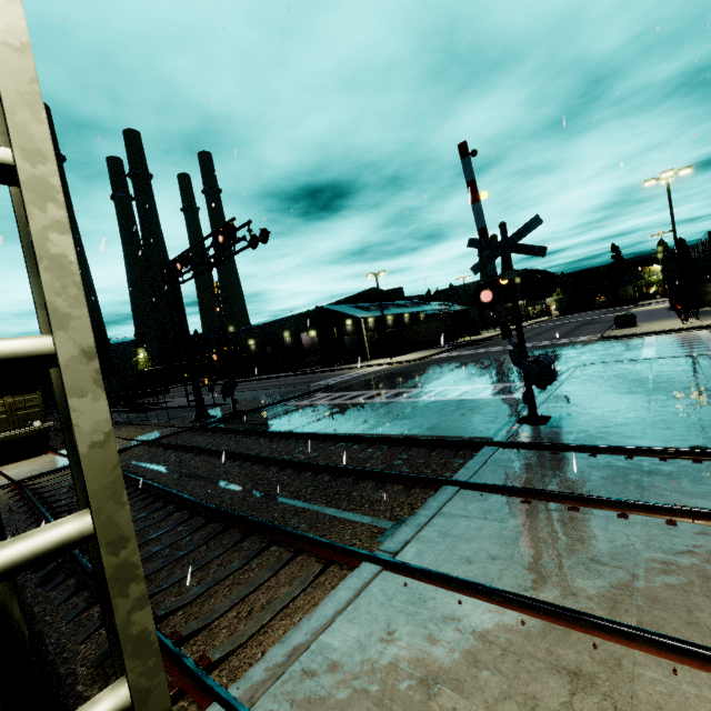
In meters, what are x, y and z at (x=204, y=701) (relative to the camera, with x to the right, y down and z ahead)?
(-1.34, 3.08, 3.16)

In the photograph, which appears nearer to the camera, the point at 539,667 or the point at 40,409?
the point at 539,667

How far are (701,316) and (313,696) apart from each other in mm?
38455

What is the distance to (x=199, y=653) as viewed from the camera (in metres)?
3.87

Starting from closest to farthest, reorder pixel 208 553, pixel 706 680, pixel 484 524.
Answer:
pixel 706 680 → pixel 484 524 → pixel 208 553

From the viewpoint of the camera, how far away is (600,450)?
664 centimetres

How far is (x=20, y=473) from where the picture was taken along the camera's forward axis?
14.4 meters

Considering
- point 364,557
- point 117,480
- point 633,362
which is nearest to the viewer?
point 117,480

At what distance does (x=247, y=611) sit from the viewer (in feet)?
14.4

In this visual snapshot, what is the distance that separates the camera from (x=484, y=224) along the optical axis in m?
9.29

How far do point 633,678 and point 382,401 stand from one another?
14.6 m

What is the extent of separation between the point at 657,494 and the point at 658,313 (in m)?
42.0

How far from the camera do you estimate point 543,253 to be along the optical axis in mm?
8438

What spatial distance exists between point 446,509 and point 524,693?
115 inches

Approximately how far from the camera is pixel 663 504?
4488 mm

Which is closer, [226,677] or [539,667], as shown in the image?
[539,667]

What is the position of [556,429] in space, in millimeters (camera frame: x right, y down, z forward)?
(4715, 1737, 8359)

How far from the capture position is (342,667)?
3.23 metres

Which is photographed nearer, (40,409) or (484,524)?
(484,524)

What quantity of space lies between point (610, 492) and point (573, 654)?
3075 mm

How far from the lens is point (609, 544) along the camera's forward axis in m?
4.18

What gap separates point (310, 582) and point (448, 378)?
17357 mm

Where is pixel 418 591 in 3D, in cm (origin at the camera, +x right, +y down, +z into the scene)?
(71, 265, 400)
